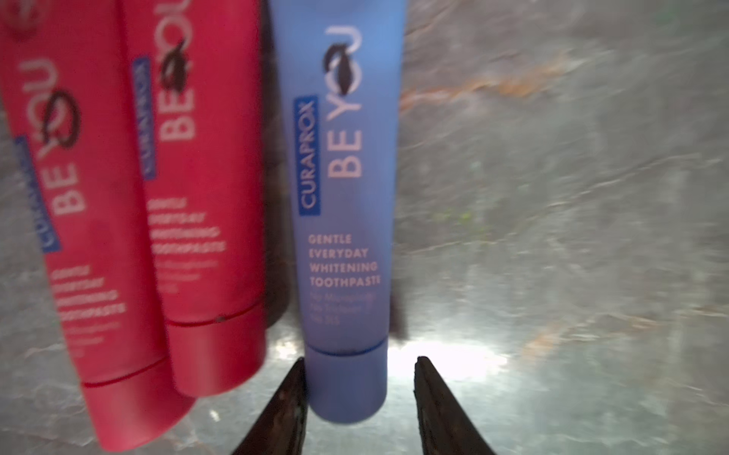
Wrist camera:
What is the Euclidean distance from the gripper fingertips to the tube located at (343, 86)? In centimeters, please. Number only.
8.9
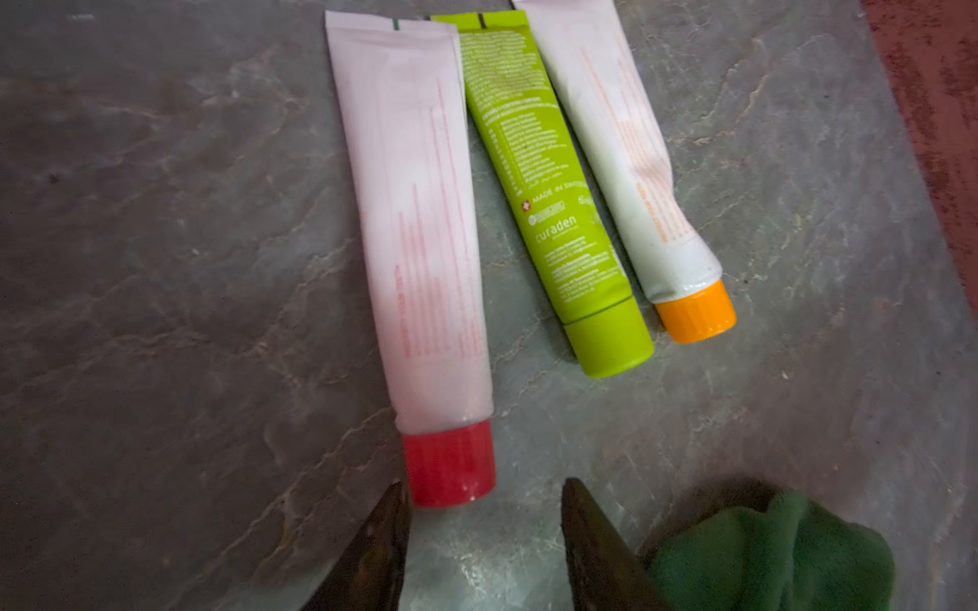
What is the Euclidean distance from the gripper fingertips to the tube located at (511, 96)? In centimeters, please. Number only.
13.5
